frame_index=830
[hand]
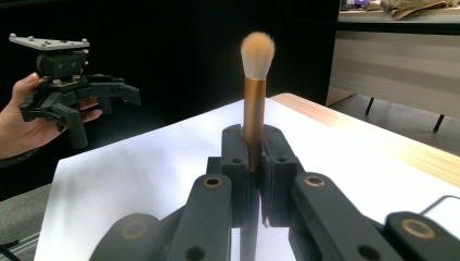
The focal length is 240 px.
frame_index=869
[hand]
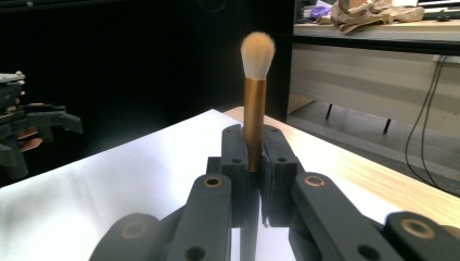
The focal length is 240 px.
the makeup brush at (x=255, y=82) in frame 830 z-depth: 8.1 cm
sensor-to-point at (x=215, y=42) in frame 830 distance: 118.1 cm
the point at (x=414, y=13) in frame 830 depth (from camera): 111.0 cm
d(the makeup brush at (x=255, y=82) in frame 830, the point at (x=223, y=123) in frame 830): 45.7 cm
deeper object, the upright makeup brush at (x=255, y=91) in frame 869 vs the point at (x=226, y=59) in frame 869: the point at (x=226, y=59) in frame 869
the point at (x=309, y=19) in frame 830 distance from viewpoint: 126.3 cm
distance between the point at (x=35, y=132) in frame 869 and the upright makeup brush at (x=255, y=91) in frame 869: 45.5 cm
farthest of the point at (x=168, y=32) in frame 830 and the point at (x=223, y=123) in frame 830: the point at (x=168, y=32) in frame 830
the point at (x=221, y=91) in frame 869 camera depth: 148.3 cm
